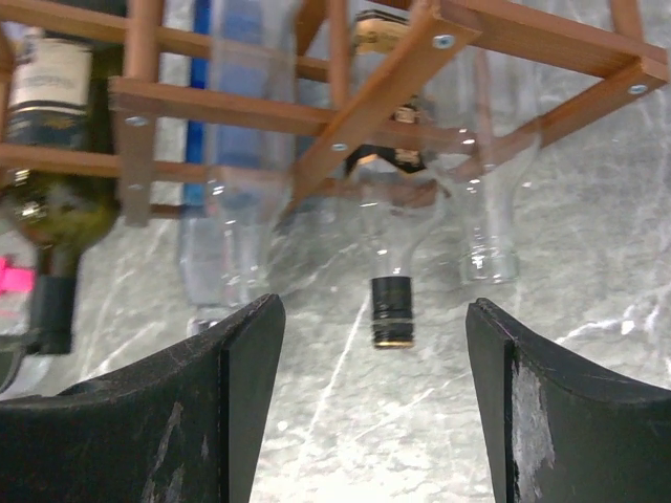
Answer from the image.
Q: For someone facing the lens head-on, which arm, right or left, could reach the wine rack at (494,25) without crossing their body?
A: Left.
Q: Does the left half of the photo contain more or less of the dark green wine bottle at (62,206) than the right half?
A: More.
